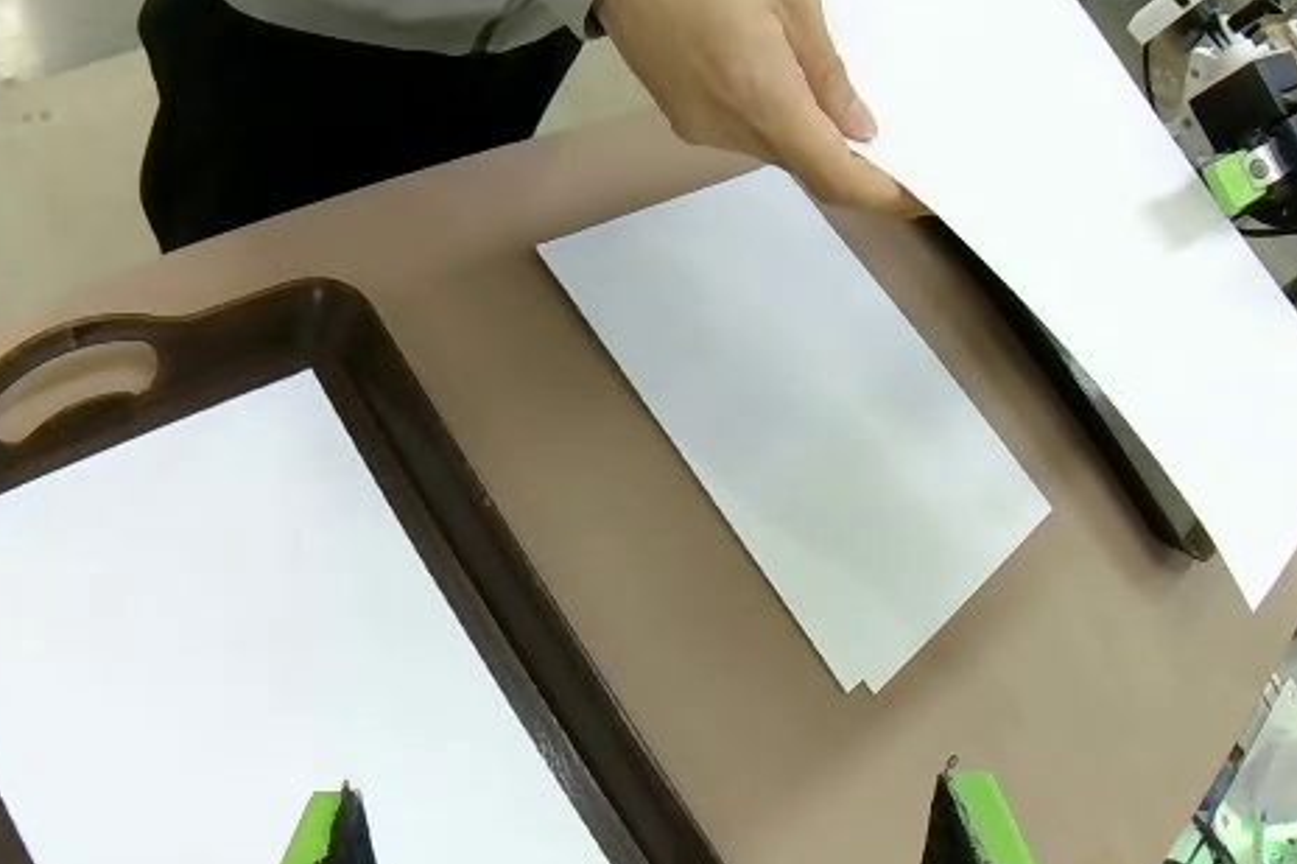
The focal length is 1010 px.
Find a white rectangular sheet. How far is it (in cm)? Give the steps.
Position in the image: (839, 448)
Edge pixels: (669, 202), (955, 609)
Size in pixels = sqrt((955 - 669)**2 + (609 - 202)**2) = 497 px
True size ~ 30.0 cm
Distance from the camera = focal length * true size / size in pixels = 1010 * 30.0 / 497 = 61.0 cm
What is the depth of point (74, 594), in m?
0.375
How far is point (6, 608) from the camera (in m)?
0.361
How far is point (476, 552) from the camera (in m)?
0.449
